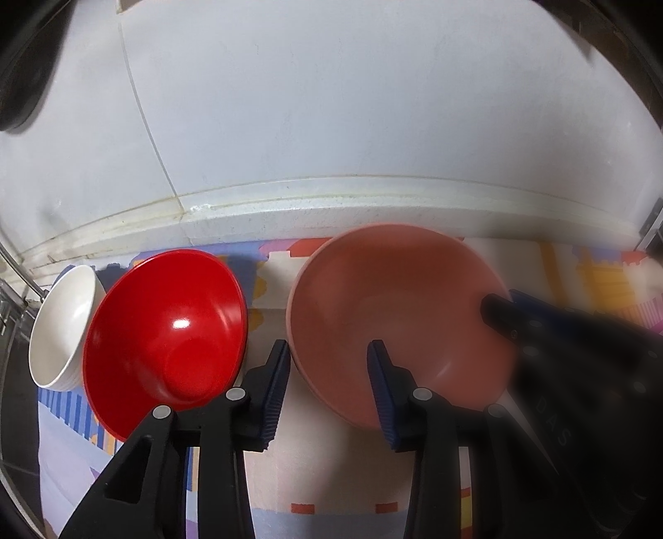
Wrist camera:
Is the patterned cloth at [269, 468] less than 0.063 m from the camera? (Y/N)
N
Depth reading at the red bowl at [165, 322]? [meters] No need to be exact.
roughly 0.15 m
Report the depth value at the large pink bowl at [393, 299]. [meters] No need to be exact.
roughly 0.17 m
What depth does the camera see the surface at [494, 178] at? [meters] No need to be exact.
roughly 0.18 m
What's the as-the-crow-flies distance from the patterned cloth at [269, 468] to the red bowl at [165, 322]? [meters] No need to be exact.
roughly 0.12 m
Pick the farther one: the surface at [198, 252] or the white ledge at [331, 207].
the white ledge at [331, 207]
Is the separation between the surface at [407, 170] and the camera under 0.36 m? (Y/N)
Y
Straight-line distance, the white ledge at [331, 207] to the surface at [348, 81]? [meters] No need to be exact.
roughly 0.10 m
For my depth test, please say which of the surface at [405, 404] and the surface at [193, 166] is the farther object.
the surface at [193, 166]
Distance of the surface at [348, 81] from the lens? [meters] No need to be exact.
roughly 0.12 m
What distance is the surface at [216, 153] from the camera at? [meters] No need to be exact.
roughly 0.16 m
